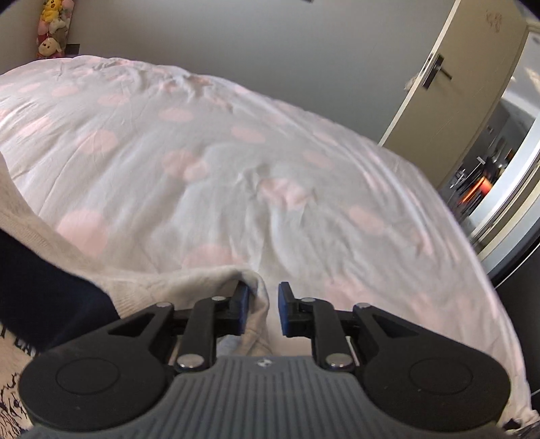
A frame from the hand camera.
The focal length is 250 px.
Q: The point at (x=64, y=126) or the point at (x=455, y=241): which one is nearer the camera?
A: The point at (x=64, y=126)
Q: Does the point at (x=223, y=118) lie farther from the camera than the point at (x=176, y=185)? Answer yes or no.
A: Yes
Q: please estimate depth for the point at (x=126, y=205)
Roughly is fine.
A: ~25 cm
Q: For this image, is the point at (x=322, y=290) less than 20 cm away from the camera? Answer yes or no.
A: No
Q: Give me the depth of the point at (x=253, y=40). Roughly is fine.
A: ~116 cm
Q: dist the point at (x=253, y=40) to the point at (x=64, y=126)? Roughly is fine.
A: ~127 cm
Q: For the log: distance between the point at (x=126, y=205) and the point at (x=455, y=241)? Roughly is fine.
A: ~70 cm
